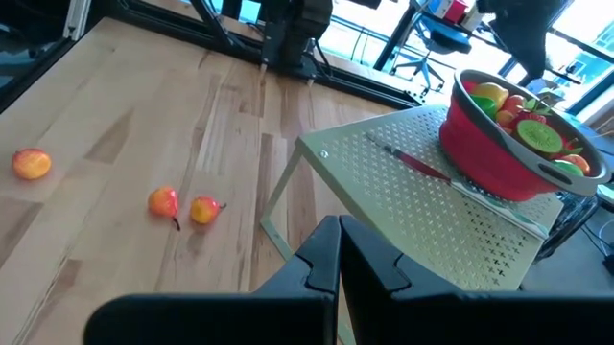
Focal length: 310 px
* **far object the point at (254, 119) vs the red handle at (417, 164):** point at (254, 119)
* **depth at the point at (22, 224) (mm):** 301
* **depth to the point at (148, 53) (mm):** 557
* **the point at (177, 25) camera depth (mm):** 628
